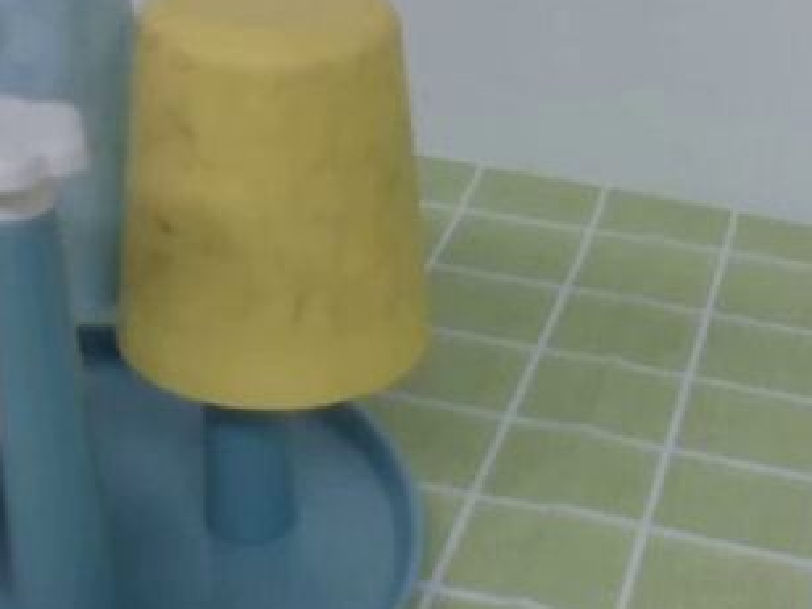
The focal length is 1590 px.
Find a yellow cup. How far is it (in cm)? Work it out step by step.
Position in the image: (275, 291)
Endpoints: (127, 187), (415, 187)
Apparent size = 415 - 127 = 288 px
Real size ≈ 7.1 cm
Depth = focal length · real size / apparent size = 1590 · 7.1 / 288 = 39.2 cm
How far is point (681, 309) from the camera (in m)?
0.558
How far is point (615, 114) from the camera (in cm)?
60.2
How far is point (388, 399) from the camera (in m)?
0.507
